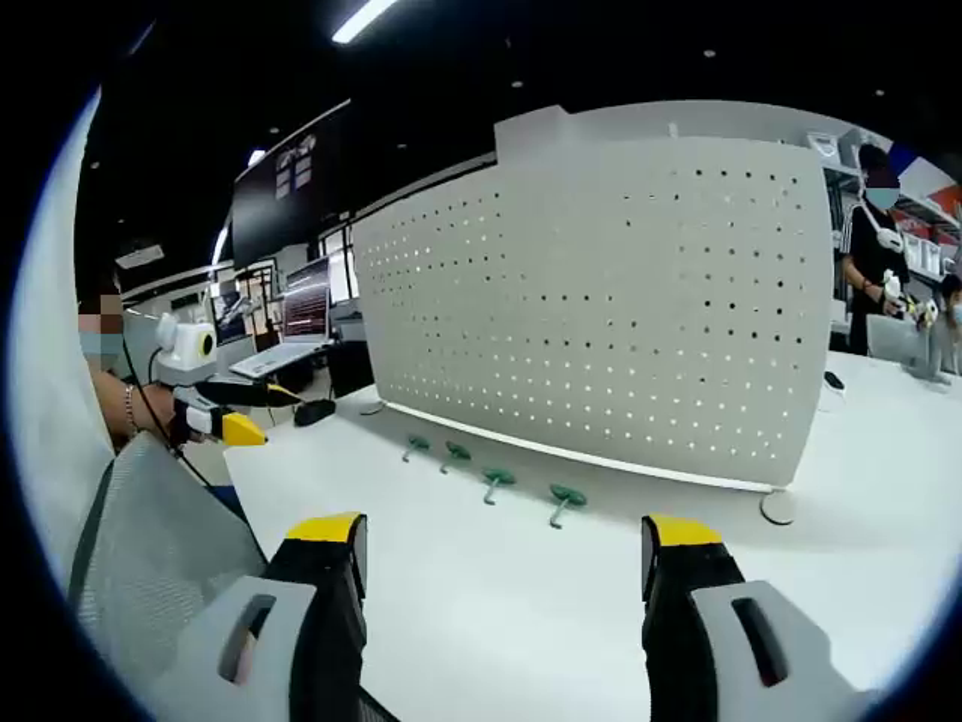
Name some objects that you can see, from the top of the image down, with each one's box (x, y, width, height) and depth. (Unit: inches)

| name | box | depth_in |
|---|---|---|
| wall-mounted black screen | [231, 105, 119, 163] | 24.9 |
| white pegboard | [353, 138, 478, 348] | 11.0 |
| laptop | [230, 257, 101, 124] | 33.0 |
| black computer mouse | [293, 399, 44, 28] | 22.7 |
| green hook | [439, 441, 33, 33] | 16.9 |
| green hook | [483, 469, 33, 36] | 14.5 |
| green hook | [549, 484, 39, 45] | 12.5 |

